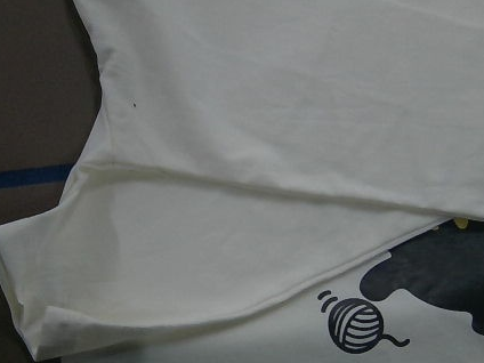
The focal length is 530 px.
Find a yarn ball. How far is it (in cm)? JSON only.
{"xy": [356, 324], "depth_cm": 29.9}
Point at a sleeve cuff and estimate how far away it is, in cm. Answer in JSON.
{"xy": [26, 313], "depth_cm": 28.9}
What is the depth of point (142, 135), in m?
0.318
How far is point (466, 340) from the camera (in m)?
0.302
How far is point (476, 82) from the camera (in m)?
0.340
